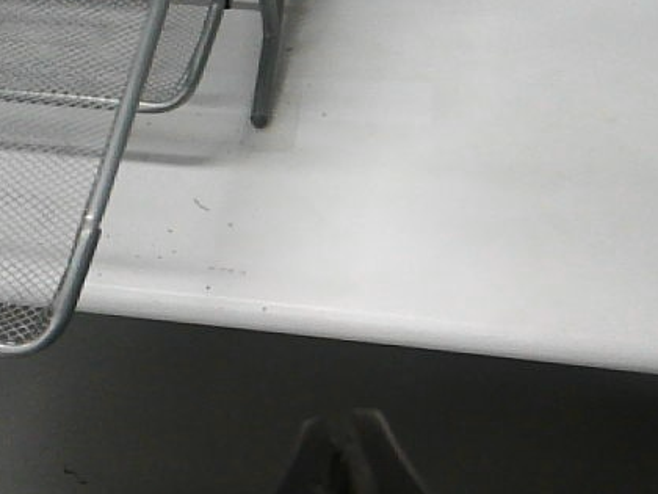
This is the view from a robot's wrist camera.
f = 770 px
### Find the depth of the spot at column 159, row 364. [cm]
113 centimeters.

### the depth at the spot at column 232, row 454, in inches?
44 inches.

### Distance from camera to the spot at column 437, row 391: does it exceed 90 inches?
No.

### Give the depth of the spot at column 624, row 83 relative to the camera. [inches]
17 inches.

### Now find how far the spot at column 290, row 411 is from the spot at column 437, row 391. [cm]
22 centimeters.

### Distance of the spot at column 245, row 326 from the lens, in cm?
39 centimeters.

